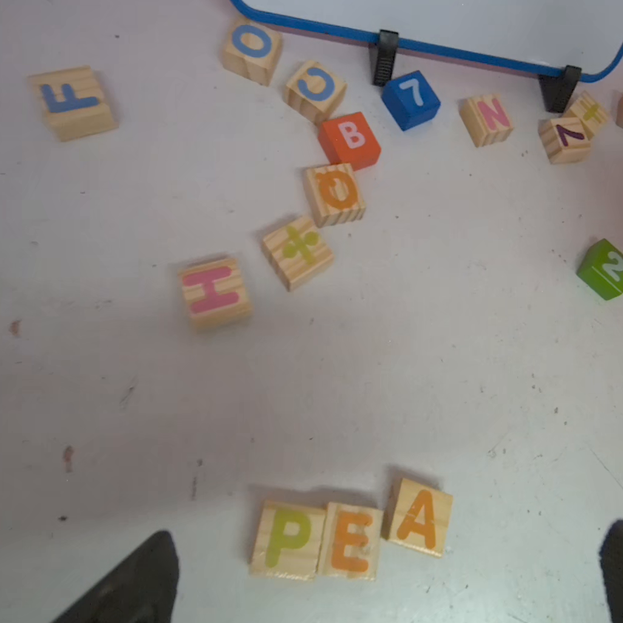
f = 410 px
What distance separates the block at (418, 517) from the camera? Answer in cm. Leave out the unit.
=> 20.7
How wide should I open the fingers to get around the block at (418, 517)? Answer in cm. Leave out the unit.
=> 3.2
